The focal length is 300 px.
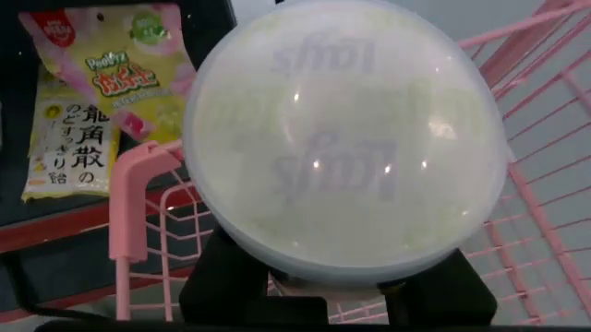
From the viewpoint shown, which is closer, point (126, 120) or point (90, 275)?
point (126, 120)

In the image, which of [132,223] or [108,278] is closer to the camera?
[132,223]

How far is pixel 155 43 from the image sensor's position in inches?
12.45

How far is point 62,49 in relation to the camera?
1.086ft

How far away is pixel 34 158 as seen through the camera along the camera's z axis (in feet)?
1.428

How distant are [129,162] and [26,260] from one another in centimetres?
84.6

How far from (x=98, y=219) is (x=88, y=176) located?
65 mm

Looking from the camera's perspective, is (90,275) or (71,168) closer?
(71,168)

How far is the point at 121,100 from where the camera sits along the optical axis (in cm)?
37.3

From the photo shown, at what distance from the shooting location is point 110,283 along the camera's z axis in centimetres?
76.2

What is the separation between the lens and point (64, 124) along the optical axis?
1.482 feet

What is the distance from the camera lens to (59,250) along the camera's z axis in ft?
2.621

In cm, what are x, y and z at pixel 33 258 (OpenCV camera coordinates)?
(-66.6, 22.8, 79.3)

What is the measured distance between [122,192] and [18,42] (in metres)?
0.483

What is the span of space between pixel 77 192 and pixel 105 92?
0.161 metres

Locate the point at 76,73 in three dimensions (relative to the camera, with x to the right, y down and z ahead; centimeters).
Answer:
(-24.4, -11.0, 34.4)

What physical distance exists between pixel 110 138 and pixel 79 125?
0.054m

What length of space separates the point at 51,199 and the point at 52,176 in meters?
0.035

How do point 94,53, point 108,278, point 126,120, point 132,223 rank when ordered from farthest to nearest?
point 108,278
point 126,120
point 94,53
point 132,223

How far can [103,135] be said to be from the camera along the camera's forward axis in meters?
0.447

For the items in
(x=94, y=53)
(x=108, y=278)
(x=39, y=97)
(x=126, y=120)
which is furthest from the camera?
(x=108, y=278)

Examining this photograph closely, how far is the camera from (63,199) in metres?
0.434

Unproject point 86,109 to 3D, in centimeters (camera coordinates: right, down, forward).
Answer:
(-31.3, -9.3, 46.4)
